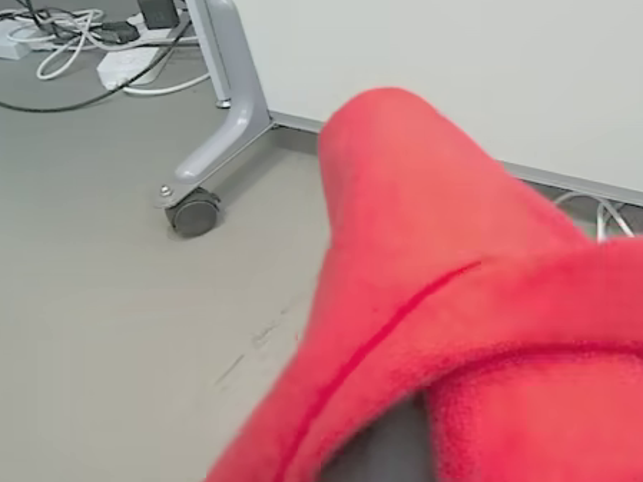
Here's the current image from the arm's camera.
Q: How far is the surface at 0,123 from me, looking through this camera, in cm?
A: about 123.1 cm
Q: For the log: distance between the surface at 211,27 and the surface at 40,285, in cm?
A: about 37.5 cm
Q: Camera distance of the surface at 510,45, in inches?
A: about 26.5 in
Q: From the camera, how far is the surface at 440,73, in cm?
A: about 75.1 cm
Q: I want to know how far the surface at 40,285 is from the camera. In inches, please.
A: about 35.7 in
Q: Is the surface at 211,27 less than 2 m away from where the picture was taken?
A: yes
